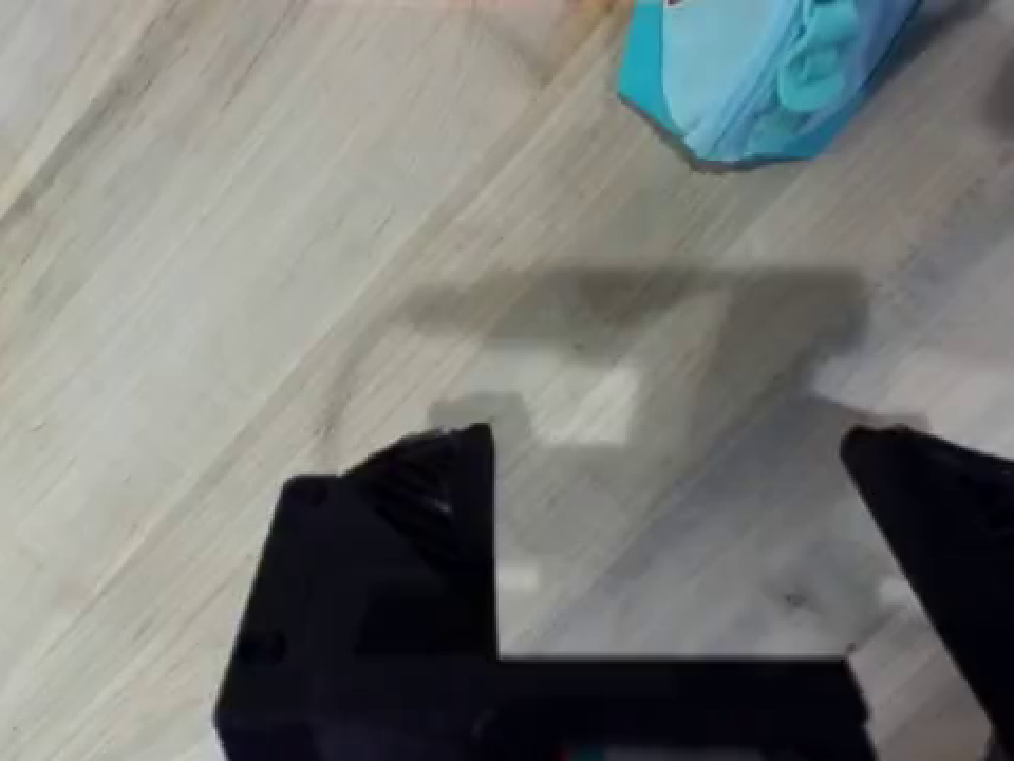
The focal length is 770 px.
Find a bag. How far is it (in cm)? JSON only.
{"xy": [767, 75], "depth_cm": 21.1}
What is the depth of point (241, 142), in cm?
30.5
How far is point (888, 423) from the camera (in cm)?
27.8
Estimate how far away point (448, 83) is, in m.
0.292
